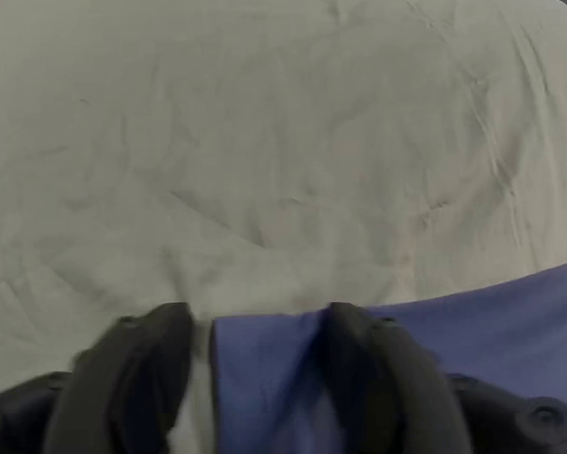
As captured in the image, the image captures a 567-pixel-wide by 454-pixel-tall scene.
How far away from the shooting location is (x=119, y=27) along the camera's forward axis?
8.08 inches

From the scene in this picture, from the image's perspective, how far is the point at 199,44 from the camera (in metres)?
0.191

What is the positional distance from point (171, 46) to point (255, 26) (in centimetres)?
7.2

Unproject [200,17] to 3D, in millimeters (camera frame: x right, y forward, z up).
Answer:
(-72, 212, 183)

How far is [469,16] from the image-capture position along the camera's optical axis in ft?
0.846

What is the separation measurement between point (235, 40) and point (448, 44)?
196 millimetres

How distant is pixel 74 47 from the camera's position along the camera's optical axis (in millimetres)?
192

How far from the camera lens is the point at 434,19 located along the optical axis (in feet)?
0.782

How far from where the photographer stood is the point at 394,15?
23.1 cm

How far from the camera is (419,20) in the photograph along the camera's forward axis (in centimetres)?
23.1

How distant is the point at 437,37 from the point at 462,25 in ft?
0.243

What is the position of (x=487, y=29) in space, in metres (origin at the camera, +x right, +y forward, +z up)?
(0.249, 0.246, 0.216)

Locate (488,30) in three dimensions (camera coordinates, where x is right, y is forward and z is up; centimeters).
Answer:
(25.1, 24.6, 21.6)

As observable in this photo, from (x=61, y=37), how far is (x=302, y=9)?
0.249m

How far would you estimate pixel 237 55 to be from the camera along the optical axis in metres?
0.186

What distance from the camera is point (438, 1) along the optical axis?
10.53 inches
